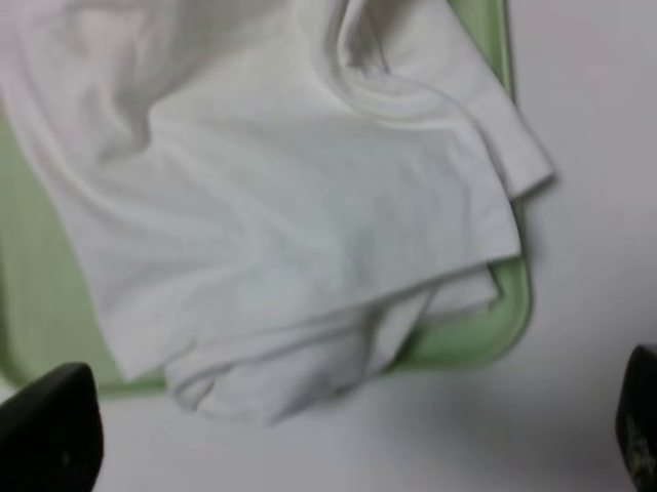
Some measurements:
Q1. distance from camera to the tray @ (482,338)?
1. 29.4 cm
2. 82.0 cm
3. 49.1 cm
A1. 1

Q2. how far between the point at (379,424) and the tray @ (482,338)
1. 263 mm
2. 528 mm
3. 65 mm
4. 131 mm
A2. 3

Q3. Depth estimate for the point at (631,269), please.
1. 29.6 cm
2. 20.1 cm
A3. 1

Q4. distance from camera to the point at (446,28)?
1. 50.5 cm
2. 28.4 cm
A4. 2

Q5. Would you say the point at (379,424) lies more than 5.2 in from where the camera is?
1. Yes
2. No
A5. 1

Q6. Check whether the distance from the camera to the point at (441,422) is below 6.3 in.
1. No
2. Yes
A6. 1

